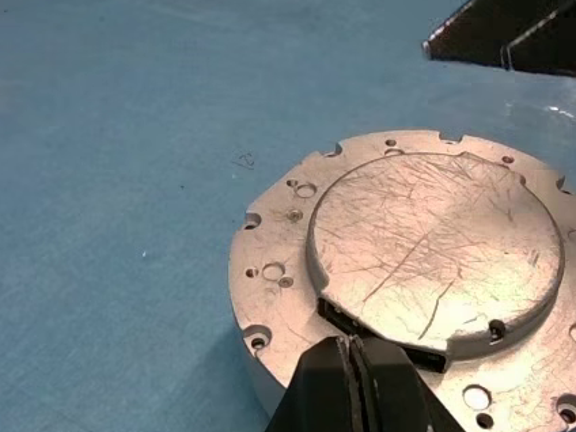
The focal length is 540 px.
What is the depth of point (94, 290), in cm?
17.7
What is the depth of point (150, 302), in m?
0.174
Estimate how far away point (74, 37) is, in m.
0.311
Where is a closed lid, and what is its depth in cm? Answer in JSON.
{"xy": [432, 243], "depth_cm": 12.0}
